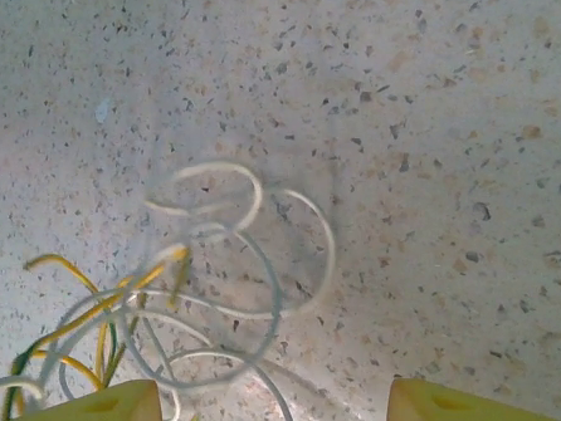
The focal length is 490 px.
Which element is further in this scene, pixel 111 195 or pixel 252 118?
pixel 111 195

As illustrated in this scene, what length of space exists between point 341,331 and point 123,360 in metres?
0.09

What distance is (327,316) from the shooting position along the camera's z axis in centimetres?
13.1

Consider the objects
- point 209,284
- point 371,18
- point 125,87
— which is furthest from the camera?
point 125,87

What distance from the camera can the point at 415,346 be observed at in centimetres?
11.8

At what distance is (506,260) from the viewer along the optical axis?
0.11 m

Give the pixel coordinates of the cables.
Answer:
(195, 293)

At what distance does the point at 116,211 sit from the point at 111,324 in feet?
0.14

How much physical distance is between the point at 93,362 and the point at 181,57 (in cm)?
11.7

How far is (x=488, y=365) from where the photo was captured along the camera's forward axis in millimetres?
109

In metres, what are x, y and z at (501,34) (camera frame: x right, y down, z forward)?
(0.050, -0.040, 0.112)

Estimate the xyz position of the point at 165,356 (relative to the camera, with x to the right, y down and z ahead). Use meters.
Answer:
(-0.039, 0.049, 0.163)

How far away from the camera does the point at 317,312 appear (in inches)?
5.22

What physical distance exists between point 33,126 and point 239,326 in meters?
0.14

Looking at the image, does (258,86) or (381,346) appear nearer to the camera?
(381,346)

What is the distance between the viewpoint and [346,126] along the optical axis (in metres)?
0.13

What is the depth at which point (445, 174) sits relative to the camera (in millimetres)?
117

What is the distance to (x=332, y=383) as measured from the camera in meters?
0.13
